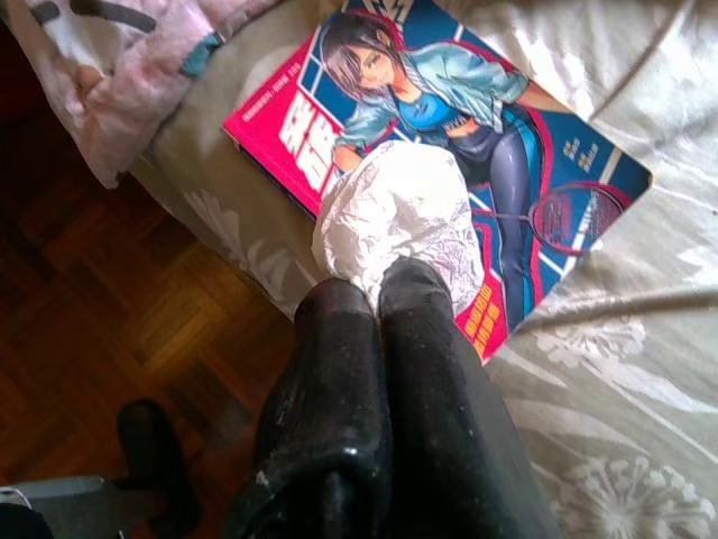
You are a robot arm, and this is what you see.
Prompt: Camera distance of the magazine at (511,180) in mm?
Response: 252

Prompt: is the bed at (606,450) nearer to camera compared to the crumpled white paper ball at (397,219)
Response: No

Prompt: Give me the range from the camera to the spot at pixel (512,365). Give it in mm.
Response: 255

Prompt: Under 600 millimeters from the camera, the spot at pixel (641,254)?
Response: Yes

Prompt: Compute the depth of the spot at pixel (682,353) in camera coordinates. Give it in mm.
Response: 253

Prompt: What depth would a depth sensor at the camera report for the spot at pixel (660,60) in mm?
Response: 271

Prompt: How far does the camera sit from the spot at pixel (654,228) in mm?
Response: 260

